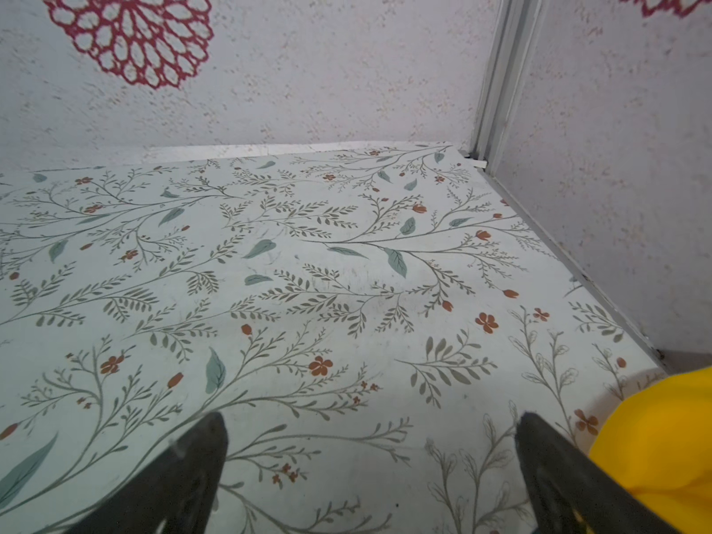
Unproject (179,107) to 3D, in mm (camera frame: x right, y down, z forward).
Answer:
(-239, -204, 418)

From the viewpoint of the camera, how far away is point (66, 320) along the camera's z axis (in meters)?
0.237

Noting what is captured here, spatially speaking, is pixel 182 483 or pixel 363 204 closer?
pixel 182 483

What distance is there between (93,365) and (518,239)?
1.182 ft

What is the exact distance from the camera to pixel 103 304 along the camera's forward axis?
0.812 feet

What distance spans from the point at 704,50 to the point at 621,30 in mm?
82

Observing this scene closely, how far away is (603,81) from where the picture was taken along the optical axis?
28.4cm

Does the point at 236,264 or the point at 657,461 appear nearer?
the point at 657,461

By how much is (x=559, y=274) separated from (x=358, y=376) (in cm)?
19.9

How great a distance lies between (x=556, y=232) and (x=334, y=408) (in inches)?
13.50

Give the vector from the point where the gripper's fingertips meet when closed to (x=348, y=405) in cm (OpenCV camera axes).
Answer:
(-1.0, 3.1, 9.0)

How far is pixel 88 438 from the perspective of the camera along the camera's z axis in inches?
7.06

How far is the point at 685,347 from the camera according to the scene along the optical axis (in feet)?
0.770

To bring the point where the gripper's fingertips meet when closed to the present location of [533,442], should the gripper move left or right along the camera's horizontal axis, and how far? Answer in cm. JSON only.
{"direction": "right", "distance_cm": 4.6}

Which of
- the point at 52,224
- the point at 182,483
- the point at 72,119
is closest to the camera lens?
the point at 182,483

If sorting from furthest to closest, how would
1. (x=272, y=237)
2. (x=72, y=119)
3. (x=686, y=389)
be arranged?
(x=72, y=119), (x=272, y=237), (x=686, y=389)

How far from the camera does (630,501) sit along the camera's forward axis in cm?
5.9

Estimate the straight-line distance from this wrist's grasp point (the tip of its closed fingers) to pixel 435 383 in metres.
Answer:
0.110

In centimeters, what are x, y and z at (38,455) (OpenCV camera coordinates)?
(-17.2, 9.6, 17.4)

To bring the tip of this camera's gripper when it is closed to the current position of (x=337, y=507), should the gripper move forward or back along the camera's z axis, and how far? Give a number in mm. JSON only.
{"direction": "forward", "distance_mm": 56}

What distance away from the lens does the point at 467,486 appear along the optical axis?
0.154 m

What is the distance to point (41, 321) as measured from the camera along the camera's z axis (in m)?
0.237

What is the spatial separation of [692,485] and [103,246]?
440 mm

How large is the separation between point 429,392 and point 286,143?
1.316ft

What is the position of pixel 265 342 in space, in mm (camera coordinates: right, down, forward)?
(-64, 50, 219)

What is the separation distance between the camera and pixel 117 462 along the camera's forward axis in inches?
6.69

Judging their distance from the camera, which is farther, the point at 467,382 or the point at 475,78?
the point at 475,78
